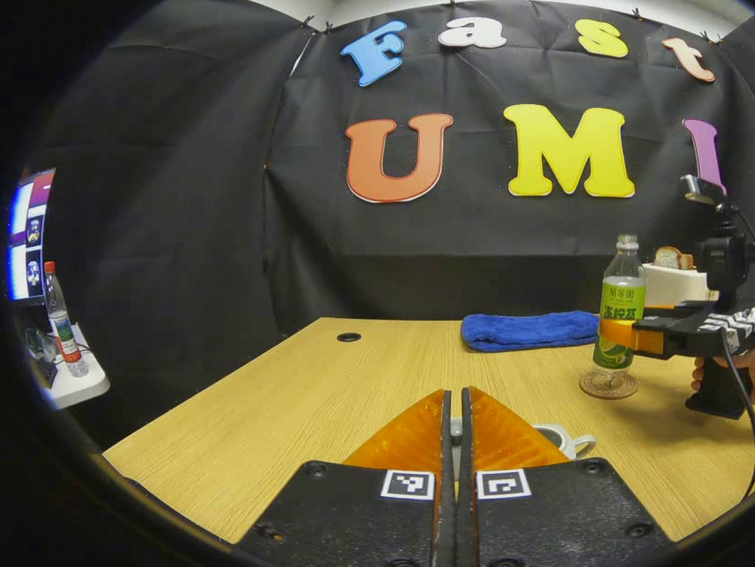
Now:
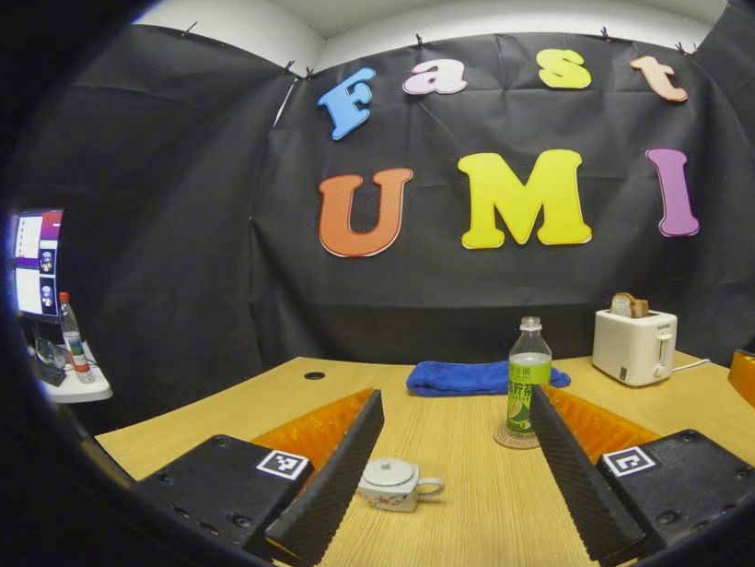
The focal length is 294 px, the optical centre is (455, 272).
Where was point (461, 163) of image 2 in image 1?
[507, 112]
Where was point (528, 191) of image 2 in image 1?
[575, 143]
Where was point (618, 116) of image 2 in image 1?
[654, 86]
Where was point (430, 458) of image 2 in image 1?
[531, 418]
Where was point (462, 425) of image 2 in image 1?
[542, 380]
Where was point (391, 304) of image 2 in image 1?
[432, 254]
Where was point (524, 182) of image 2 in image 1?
[571, 134]
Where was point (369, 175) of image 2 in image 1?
[404, 120]
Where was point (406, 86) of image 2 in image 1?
[441, 38]
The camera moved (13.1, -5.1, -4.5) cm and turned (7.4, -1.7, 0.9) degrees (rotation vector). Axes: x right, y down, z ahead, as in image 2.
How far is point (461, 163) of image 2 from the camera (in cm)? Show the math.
Match in image 1: (507, 112)
Lens distortion: too large to triangulate
Depth by eye ≈ 75.9 cm
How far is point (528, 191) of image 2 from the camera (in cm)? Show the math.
Match in image 1: (575, 143)
Lens distortion: too large to triangulate
Depth by eye ≈ 72.0 cm
